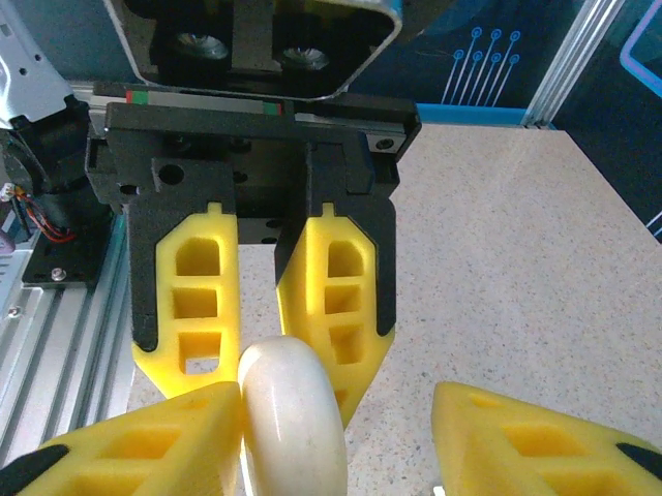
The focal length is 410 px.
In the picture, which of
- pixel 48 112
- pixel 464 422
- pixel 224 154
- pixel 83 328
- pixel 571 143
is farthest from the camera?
pixel 571 143

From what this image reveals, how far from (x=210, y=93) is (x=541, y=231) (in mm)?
567

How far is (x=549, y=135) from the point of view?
75.4 centimetres

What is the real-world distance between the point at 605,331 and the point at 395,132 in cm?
47.7

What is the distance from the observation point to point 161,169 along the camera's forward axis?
0.102 meters

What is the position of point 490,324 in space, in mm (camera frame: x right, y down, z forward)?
(181, 83, 461)

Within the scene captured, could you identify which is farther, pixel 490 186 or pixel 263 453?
pixel 490 186

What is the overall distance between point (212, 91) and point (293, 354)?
0.257 feet

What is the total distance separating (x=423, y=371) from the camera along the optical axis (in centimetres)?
41.3

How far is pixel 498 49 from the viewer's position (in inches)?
28.48

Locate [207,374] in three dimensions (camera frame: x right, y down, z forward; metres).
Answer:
(-0.031, 0.030, 0.099)

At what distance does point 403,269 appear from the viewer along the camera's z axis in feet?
1.630

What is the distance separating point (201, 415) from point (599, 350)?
1.678 ft

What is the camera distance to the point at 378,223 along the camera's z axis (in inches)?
4.52

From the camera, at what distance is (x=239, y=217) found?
0.141m

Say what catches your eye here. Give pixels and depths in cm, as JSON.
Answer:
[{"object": "disc", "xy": [292, 414], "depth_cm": 8.0}]

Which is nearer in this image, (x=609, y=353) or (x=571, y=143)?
(x=609, y=353)

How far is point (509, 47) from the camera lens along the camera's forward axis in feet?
2.376
